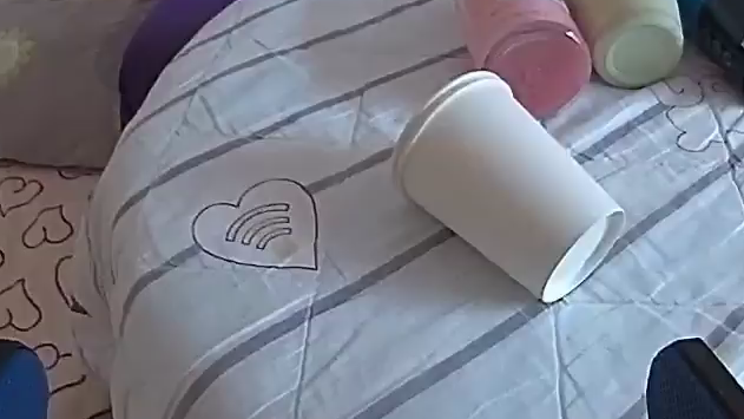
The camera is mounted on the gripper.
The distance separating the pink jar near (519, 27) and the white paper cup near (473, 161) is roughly 10.9 cm.
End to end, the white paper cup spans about 10.5 cm.
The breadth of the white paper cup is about 6.0 cm.
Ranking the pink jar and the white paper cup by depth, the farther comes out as the pink jar.
